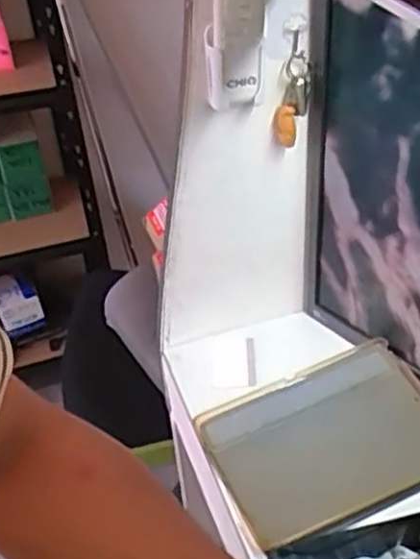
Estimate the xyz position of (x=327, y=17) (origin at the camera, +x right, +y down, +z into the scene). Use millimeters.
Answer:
(108, -239, 646)

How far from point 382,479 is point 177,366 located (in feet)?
0.930

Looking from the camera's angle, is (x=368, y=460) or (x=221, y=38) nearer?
(x=221, y=38)

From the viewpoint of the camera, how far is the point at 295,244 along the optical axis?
32.72 inches

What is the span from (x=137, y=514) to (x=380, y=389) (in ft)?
1.416

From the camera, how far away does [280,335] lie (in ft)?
2.912

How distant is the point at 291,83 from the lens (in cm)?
68.0

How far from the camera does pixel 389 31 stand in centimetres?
59.5

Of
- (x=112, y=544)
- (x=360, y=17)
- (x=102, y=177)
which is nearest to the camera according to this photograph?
(x=112, y=544)

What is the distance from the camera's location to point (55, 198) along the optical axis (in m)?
1.536

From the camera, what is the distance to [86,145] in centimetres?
140.9

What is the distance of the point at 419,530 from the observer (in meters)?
0.626

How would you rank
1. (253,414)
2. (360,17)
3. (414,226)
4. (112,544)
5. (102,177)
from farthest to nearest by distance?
1. (102,177)
2. (253,414)
3. (414,226)
4. (360,17)
5. (112,544)

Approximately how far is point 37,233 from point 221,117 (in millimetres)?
950

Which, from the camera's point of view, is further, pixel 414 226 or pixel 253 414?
pixel 253 414

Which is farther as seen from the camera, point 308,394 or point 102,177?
point 102,177

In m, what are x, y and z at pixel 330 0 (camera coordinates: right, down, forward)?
(0.106, -0.246, 0.623)

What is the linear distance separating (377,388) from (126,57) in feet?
3.248

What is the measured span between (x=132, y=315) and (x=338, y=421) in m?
0.678

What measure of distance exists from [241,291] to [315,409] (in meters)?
0.168

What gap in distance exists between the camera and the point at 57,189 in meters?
1.537

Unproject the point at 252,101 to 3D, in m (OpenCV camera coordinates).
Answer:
(0.040, -0.168, 0.670)

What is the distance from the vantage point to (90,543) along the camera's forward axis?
0.394m
